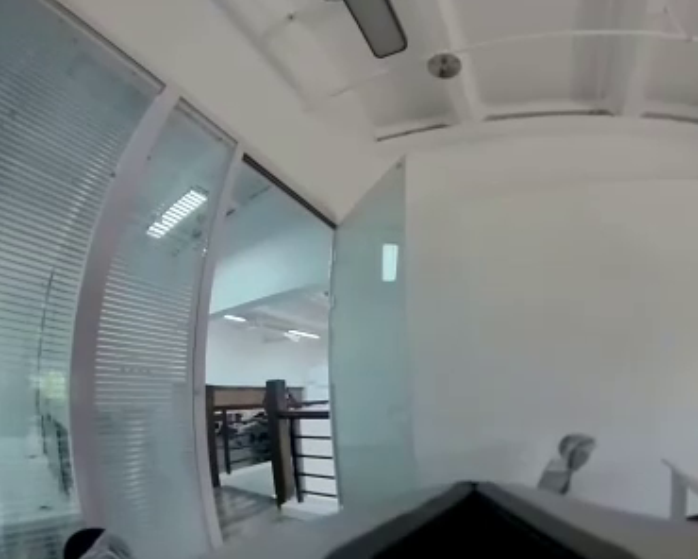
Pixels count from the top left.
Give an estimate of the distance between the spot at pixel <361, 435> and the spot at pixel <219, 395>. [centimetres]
roughly 335.5 cm

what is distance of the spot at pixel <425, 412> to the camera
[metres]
roughly 1.569 m

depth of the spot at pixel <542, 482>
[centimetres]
roughly 89.7 cm

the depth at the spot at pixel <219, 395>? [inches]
roughly 155.6 in

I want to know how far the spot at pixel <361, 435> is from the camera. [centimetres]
roughly 131.0 cm

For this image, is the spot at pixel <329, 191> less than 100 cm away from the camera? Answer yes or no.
no

